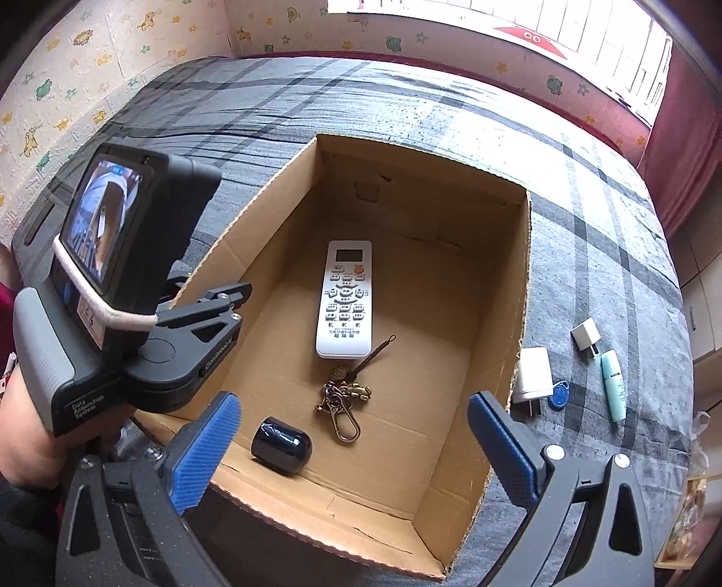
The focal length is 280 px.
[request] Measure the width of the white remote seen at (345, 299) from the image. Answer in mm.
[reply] 48 millimetres
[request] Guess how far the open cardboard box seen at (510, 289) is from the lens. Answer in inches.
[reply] Maybe 7.4 inches.
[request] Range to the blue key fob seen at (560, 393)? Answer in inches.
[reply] It's roughly 8.9 inches from the lens.
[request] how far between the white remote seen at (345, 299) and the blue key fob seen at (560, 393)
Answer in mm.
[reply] About 247 millimetres, straight-line.
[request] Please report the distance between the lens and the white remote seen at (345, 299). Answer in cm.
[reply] Estimated at 25.4 centimetres.
